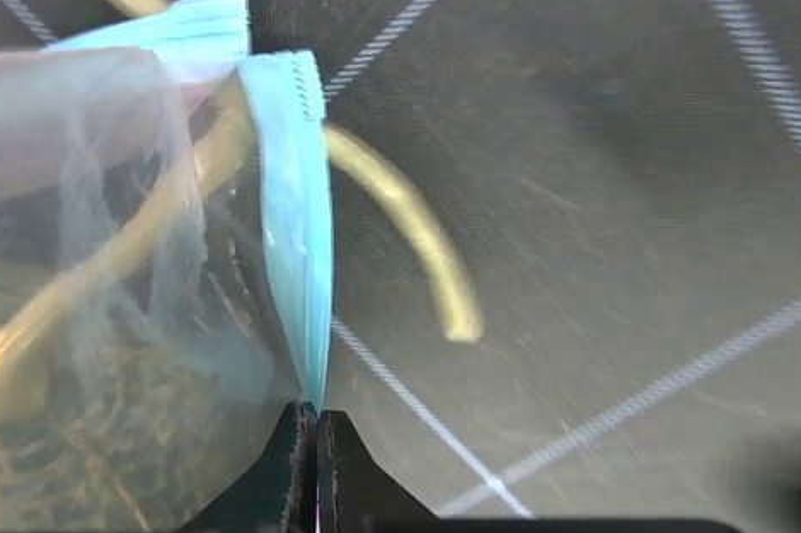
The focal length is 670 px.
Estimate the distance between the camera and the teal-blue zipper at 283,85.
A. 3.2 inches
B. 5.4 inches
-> B.
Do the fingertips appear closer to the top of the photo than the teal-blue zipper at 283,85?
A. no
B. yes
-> A.
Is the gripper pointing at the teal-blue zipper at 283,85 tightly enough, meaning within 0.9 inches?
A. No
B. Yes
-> A.
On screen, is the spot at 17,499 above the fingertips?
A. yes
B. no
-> B.
